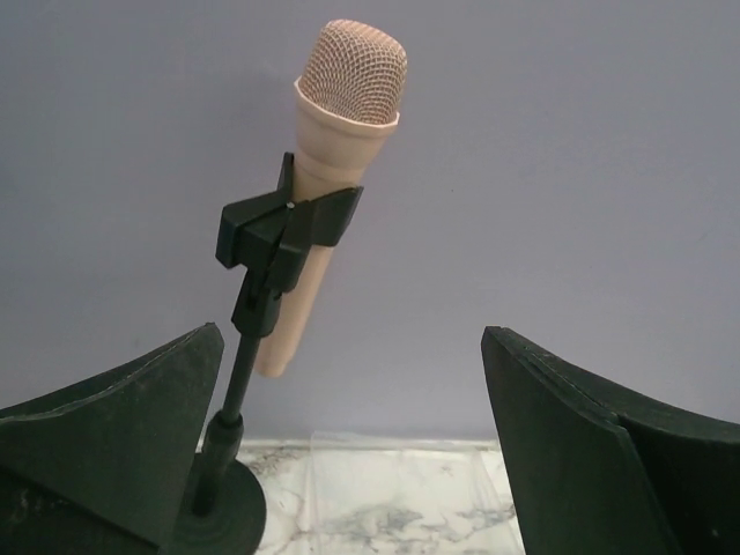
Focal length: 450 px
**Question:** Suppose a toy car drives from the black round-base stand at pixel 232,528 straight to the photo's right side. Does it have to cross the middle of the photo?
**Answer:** Yes

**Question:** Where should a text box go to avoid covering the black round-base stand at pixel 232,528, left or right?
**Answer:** Right

